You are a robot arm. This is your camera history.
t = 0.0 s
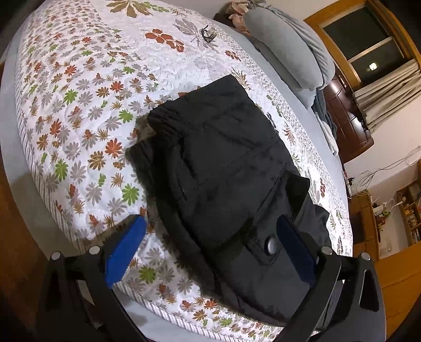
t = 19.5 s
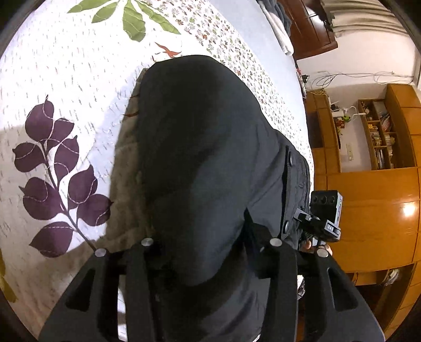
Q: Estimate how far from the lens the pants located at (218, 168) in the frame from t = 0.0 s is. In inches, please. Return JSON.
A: {"estimate_in": 4.4}
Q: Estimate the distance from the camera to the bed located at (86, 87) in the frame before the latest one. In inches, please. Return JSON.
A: {"estimate_in": 3.6}
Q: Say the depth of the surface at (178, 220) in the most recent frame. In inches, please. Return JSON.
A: {"estimate_in": 3.3}
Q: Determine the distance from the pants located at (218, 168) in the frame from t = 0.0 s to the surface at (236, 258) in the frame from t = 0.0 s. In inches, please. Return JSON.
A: {"estimate_in": 2.6}
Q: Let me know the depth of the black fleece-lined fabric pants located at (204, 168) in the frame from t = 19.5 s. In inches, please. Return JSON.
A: {"estimate_in": 3.4}
